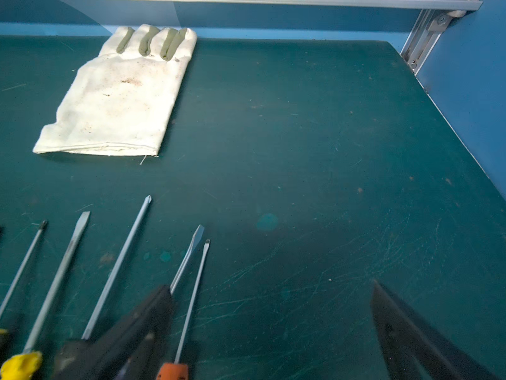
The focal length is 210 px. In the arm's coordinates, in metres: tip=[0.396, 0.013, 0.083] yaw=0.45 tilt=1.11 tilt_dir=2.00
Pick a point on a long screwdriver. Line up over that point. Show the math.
Long screwdriver: pixel (21, 366)
Going straight down, the gripper lands at: (268, 326)
Error right in the image ≈ -0.143 m
Error up in the image ≈ -0.022 m
Image right, in the arm's axes = (cos(yaw), sin(yaw)) = (cos(0.45), sin(0.45)) = (0.900, 0.435)
Image up, in the arm's axes = (-sin(yaw), cos(yaw)) = (-0.435, 0.900)
Move = error right × image right + error up × image up = -0.143 × (0.900, 0.435) + (-0.022) × (-0.435, 0.900) = (-0.119, -0.082) m
New position = tip + move = (0.396, 0.013) + (-0.119, -0.082) = (0.277, -0.069) m
Distance to move = √((-0.119)² + (-0.082)²) = 0.145 m
Lined up already (within 0.02 m)? 0.145 ≥ 0.02, so no
